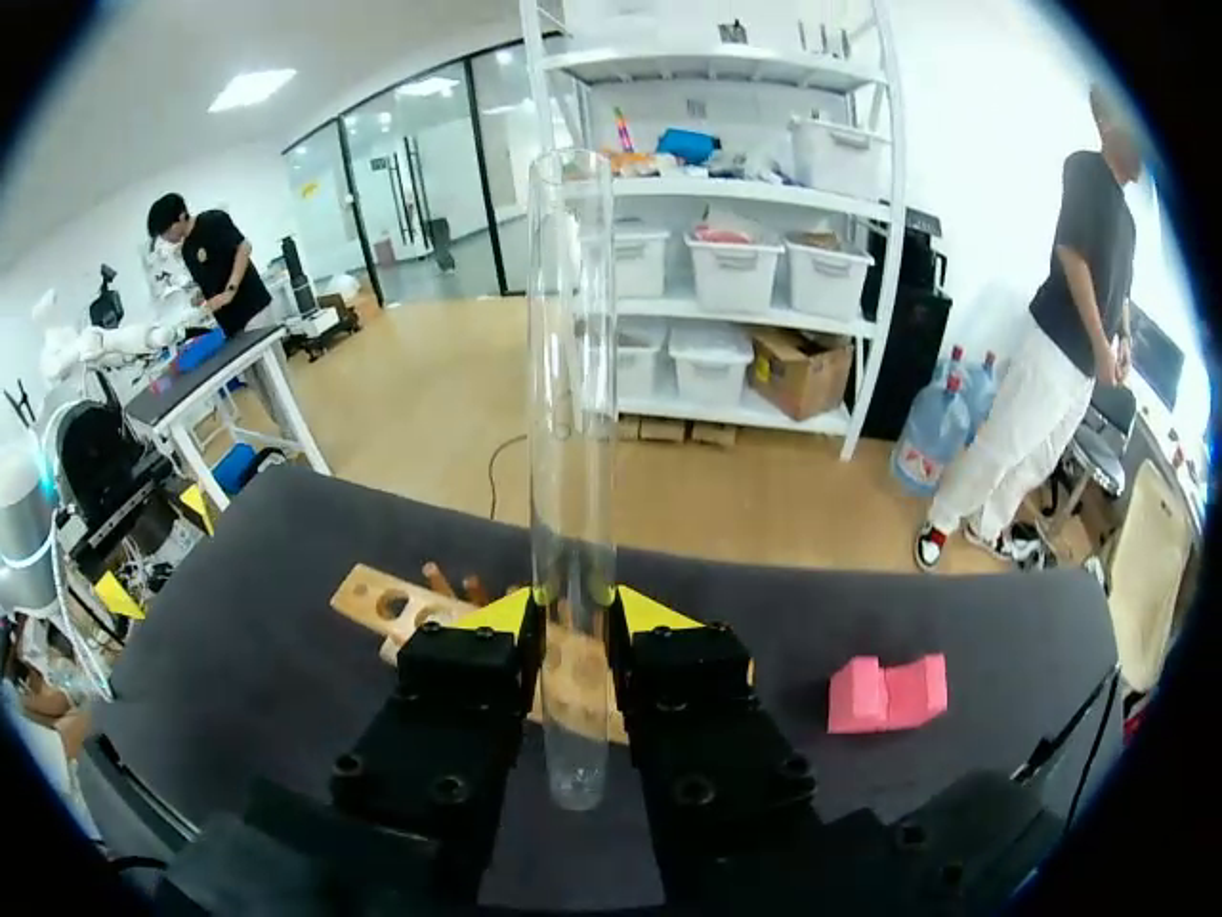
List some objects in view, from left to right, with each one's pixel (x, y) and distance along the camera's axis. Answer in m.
cardboard box: [627, 426]; 1.668 m
white plastic storage bin: [638, 249]; 1.179 m
white plastic storage bin: [640, 341]; 1.496 m
white metal shelf: [659, 186]; 1.035 m
white metal shelf: [665, 402]; 1.546 m
white metal shelf: [676, 304]; 1.263 m
cardboard box: [701, 432]; 1.580 m
white plastic storage bin: [711, 360]; 1.366 m
white plastic storage bin: [730, 277]; 1.099 m
cardboard box: [804, 377]; 1.253 m
white plastic storage bin: [823, 281]; 1.033 m
white plastic storage bin: [829, 155]; 0.798 m
pink block: [858, 702]; 0.164 m

